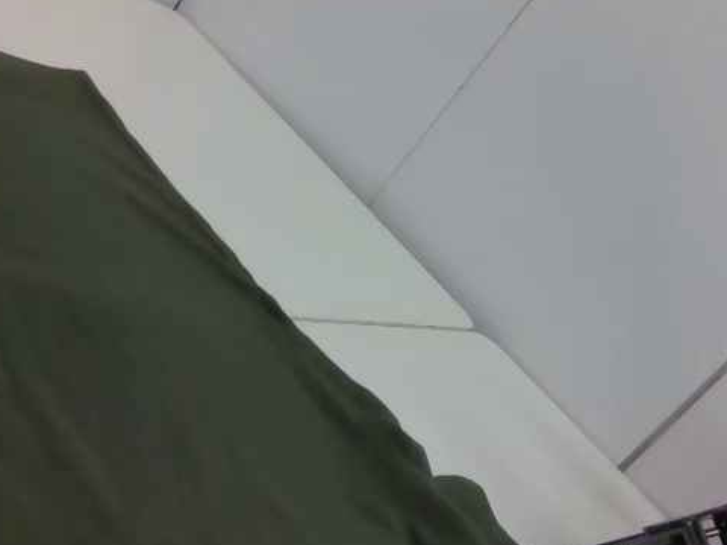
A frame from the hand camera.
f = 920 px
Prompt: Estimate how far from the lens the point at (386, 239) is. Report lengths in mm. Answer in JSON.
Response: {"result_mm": 949}

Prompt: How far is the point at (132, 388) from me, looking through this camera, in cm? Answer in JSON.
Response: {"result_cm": 44.5}

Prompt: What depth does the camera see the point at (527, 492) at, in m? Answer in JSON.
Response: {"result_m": 0.678}

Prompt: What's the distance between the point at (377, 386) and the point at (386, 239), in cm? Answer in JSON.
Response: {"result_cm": 31.9}

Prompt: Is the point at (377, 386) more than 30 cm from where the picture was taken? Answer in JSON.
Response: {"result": true}

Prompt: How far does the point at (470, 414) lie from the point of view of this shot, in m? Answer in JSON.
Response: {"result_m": 0.726}

